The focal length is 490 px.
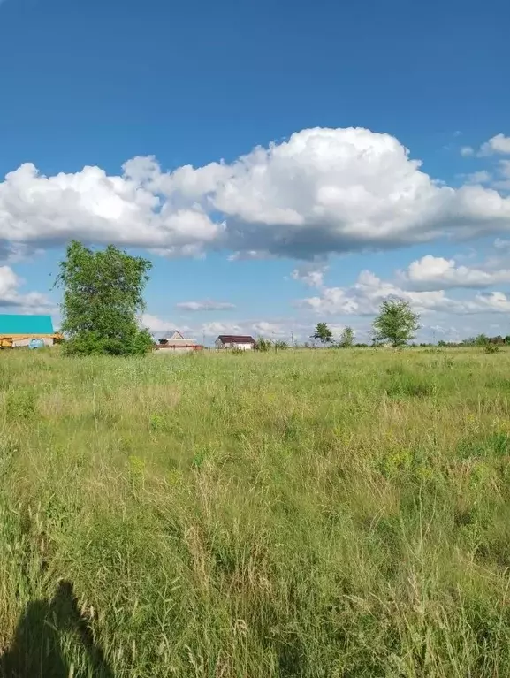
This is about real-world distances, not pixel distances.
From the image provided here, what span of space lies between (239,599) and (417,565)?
1129 mm

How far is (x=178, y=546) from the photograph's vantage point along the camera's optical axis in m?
3.62

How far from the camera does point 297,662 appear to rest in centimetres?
251

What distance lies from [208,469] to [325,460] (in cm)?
134

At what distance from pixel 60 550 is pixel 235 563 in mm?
1281

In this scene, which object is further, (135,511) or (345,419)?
(345,419)

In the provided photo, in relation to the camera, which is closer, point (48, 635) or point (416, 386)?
point (48, 635)

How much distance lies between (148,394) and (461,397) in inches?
252

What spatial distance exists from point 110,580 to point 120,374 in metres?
12.6

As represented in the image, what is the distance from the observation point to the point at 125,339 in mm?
35781

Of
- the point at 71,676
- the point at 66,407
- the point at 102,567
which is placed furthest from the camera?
the point at 66,407

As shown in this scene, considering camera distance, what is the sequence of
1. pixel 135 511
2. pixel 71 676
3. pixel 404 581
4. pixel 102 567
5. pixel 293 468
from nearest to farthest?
pixel 71 676 < pixel 404 581 < pixel 102 567 < pixel 135 511 < pixel 293 468

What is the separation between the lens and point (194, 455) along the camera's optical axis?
625 centimetres

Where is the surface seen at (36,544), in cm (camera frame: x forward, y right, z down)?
(369, -164, 154)

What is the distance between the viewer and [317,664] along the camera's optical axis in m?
2.41

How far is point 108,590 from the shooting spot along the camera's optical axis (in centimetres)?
318

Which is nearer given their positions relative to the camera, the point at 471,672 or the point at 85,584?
the point at 471,672

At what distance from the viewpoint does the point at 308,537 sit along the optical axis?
3.56 m

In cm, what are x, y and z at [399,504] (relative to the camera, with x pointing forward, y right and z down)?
(430, 127, 145)

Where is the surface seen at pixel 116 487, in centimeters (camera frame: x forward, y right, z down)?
(465, -132, 141)

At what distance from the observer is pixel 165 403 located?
9.83 meters

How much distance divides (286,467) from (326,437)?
1.48 metres

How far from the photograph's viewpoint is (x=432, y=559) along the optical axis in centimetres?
306
